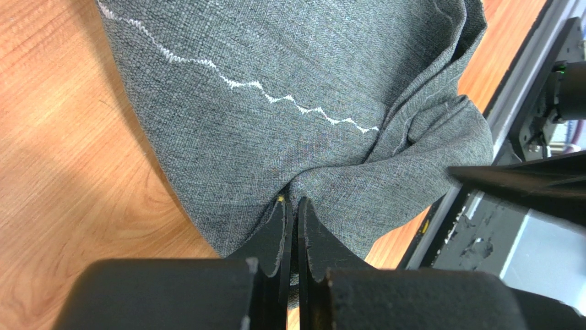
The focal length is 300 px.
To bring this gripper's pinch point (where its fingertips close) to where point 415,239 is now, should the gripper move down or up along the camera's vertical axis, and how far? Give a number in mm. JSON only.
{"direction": "down", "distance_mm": 40}

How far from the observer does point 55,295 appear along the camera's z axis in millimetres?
109

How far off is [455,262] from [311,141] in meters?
0.196

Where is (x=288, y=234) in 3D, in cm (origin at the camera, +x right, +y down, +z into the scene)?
(-0.3, 2.2, 9.9)

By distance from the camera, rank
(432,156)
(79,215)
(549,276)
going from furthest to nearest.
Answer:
(549,276) > (432,156) > (79,215)

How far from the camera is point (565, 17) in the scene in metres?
0.342

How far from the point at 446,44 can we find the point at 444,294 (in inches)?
8.09

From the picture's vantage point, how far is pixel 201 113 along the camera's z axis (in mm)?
127

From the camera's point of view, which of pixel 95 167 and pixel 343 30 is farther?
pixel 343 30

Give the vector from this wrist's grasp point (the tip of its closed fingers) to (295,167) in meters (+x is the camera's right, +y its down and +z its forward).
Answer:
(0.000, -0.019, 0.009)

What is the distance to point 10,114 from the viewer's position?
0.318ft

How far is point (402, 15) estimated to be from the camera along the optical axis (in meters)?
0.189

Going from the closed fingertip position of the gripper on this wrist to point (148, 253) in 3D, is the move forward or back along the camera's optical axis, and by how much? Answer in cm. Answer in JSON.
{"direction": "back", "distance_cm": 2.4}

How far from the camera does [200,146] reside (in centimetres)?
12.9

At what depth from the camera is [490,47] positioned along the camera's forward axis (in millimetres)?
265

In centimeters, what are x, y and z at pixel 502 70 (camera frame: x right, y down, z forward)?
(19.8, -9.4, 28.3)

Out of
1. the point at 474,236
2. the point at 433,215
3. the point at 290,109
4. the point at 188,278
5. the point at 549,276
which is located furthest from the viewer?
the point at 549,276

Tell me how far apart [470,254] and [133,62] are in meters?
0.305

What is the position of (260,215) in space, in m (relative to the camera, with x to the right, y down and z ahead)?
(-0.018, 0.024, 0.148)

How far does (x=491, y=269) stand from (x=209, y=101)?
1.057 ft

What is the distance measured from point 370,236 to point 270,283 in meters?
0.135

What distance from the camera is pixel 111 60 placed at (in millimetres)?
110

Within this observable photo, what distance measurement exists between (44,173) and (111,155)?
22 millimetres

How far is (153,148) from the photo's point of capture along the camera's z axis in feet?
0.395

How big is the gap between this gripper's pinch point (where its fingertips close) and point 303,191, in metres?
0.008

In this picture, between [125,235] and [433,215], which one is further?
[433,215]

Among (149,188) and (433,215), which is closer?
(149,188)
